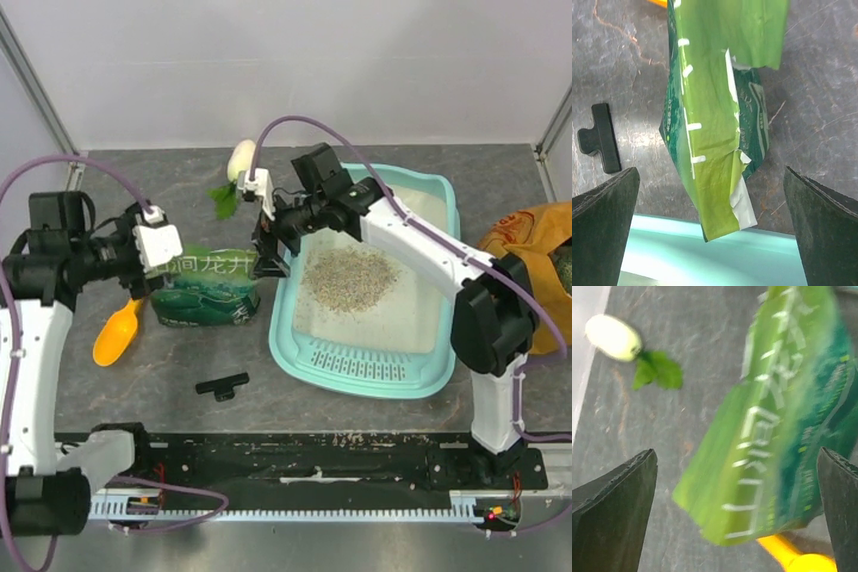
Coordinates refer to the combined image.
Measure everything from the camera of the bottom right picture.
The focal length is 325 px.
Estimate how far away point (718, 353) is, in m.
0.481
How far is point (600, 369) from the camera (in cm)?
60.1
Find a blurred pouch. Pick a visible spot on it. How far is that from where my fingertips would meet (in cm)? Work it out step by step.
Where the fingertips would meet: pixel (737, 457), depth ≈ 14.9 cm
Blurred pouch: pixel (785, 424), depth ≈ 25.4 cm
Forward = object depth - fingertip depth = 25.4 - 14.9 = 10.5 cm
Right of the fingertips ≈ 3.7 cm
Down from the fingertips ≈ -1.3 cm
Straight-line distance = sqrt(forward^2 + right^2 + down^2) = sqrt(10.5^2 + 3.7^2 + (-1.3)^2) = 11.2 cm
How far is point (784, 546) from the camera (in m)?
0.376
